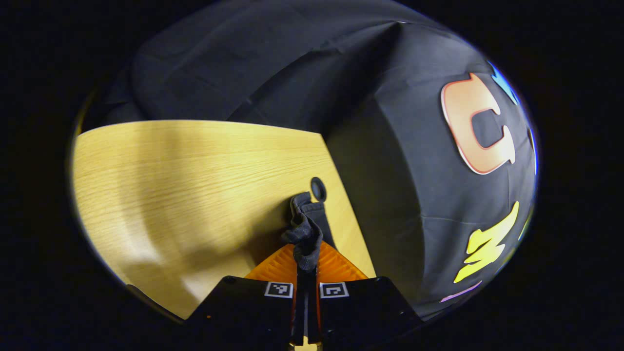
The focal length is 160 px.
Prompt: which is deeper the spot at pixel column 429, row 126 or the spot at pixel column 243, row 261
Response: the spot at pixel column 429, row 126

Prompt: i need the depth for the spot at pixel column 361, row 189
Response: 0.387 m

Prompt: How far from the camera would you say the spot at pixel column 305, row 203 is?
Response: 0.224 m

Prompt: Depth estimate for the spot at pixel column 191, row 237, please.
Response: 0.092 m

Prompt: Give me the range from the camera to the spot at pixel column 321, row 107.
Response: 0.393 m

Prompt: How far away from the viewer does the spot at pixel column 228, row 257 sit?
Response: 0.111 m

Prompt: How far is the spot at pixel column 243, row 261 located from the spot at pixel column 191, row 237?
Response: 0.056 m

